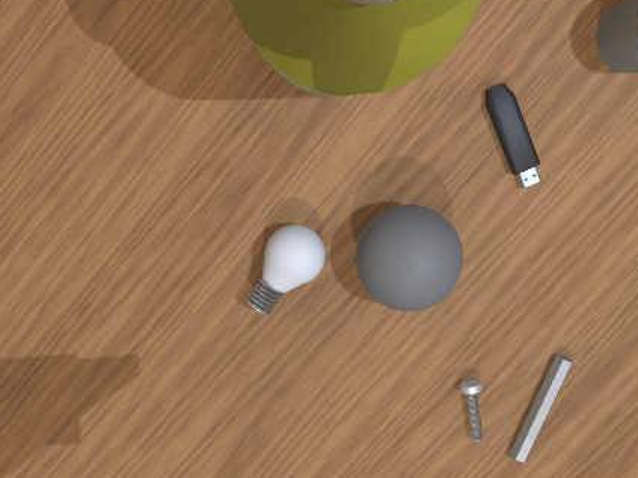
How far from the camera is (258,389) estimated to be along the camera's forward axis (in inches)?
13.00

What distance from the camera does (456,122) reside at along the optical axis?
1.024 feet

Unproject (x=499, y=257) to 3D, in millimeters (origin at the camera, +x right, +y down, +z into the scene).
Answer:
(77, 8, 322)

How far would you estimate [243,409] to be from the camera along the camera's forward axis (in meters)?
0.332

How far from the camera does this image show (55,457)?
0.334m

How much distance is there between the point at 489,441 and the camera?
337mm

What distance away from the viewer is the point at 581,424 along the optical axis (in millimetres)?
337

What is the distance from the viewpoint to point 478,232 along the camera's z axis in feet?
1.051

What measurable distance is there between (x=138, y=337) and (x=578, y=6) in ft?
0.736

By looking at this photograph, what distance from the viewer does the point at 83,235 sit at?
31.7 centimetres

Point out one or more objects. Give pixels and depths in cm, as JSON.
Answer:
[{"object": "plug", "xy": [513, 134], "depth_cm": 30.6}, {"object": "bulb", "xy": [287, 266], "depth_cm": 29.7}, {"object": "ball", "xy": [409, 258], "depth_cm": 27.9}, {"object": "bolt", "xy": [472, 406], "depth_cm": 32.7}]

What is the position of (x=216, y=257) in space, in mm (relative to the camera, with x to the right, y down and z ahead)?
(-43, 8, 319)
